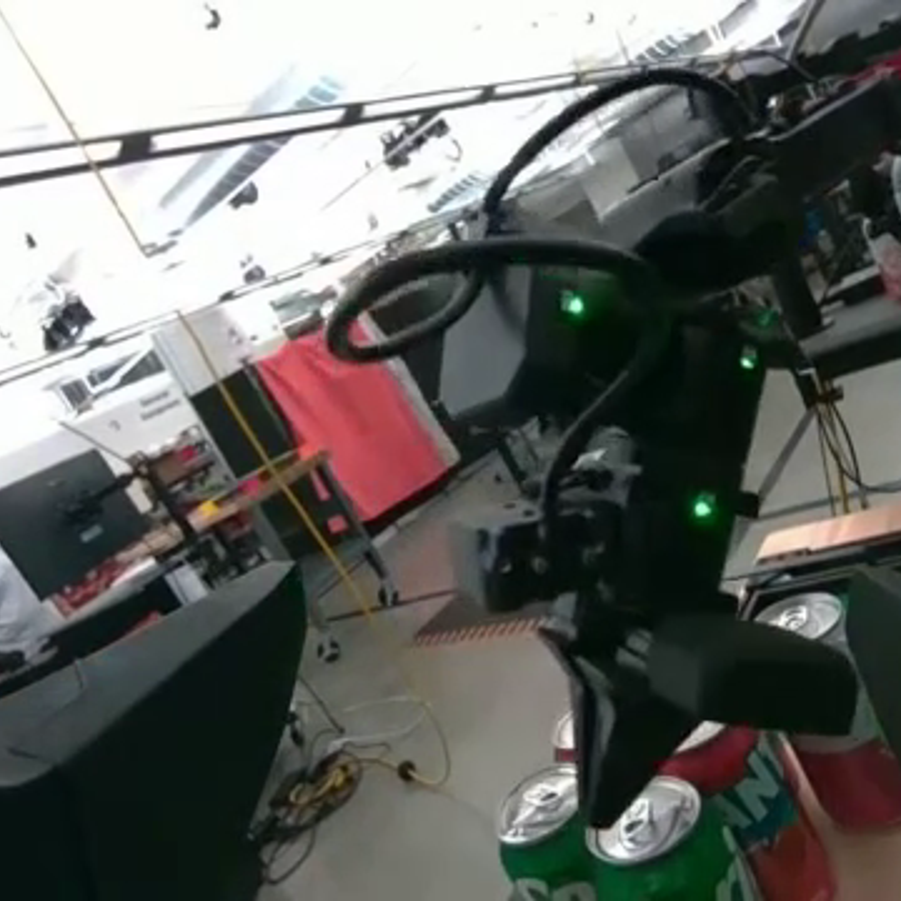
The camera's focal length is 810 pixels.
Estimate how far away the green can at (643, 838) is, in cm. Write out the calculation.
True size ~ 6.2 cm
Edges: (589, 838), (729, 838)
Apparent size = 729 - 589 = 140 px
Distance from the camera = focal length * true size / apparent size = 810 * 6.2 / 140 = 35.9 cm
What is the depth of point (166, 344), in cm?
467.6
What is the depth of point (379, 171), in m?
4.979
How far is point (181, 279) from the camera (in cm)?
470.4
